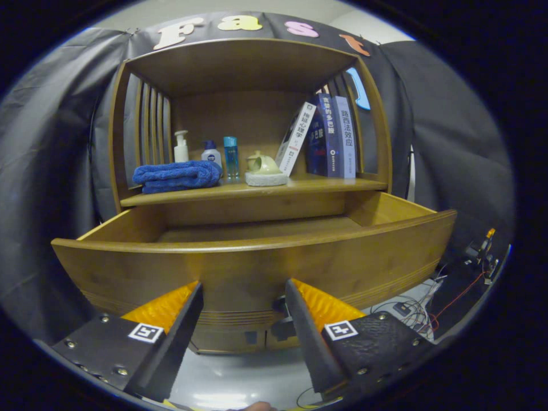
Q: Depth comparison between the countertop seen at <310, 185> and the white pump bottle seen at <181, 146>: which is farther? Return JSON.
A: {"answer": "white pump bottle"}
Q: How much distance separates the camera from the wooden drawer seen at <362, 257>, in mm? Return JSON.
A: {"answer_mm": 151}
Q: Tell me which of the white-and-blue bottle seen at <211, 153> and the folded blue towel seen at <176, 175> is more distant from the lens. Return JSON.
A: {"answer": "white-and-blue bottle"}
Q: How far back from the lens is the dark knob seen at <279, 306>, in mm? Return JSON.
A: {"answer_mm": 146}
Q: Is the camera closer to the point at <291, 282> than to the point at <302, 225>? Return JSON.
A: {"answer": true}
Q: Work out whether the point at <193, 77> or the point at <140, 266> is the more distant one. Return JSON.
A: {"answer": "point at <193, 77>"}
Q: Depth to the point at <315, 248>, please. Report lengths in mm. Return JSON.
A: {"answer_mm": 139}
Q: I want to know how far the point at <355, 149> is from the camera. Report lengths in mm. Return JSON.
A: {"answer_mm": 424}
